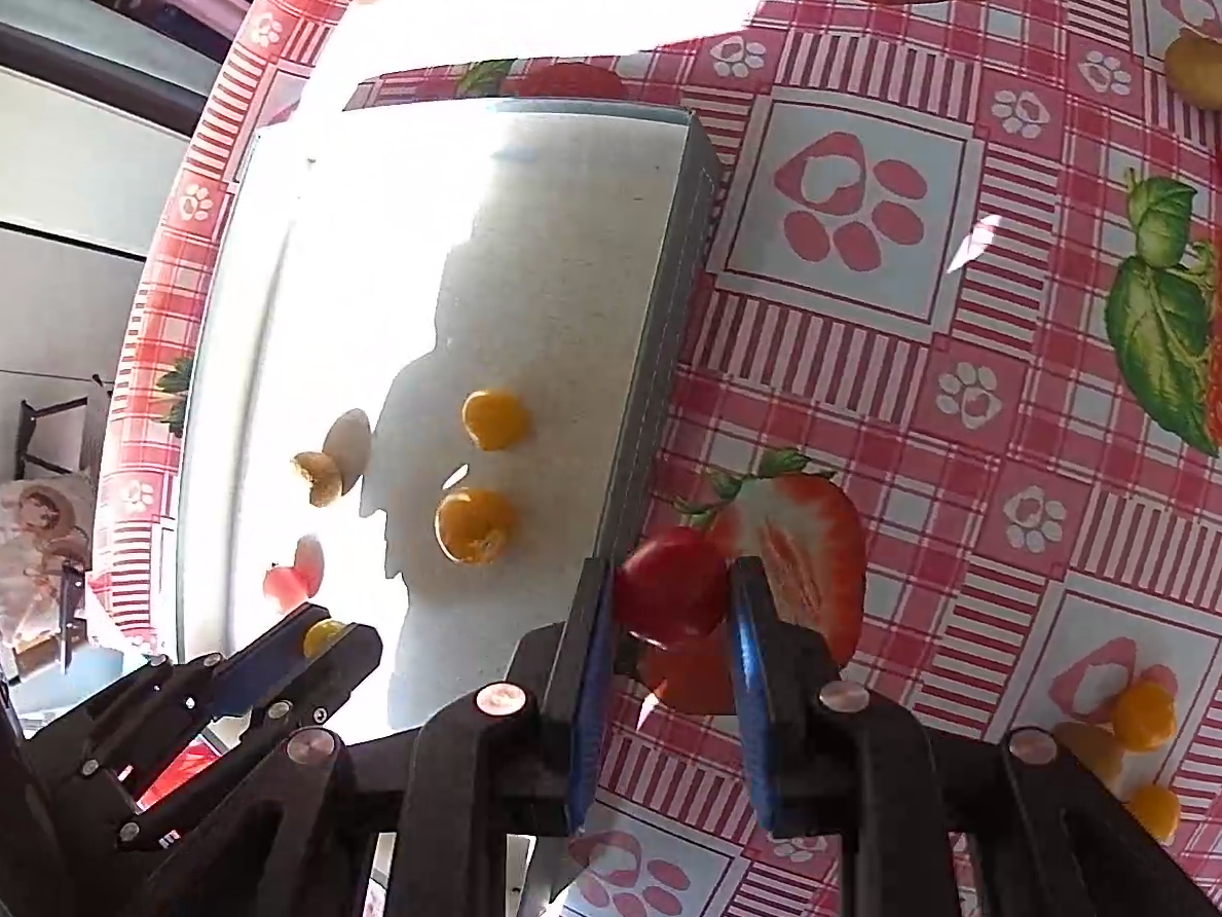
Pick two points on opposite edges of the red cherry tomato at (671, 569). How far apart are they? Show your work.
Actual size ≈ 2.3 cm
Edges: (671, 527), (671, 646)
Size in pixels = 646 − 527 = 119 px
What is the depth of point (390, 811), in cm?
6.3
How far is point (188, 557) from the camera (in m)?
0.229
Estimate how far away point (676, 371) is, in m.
0.192
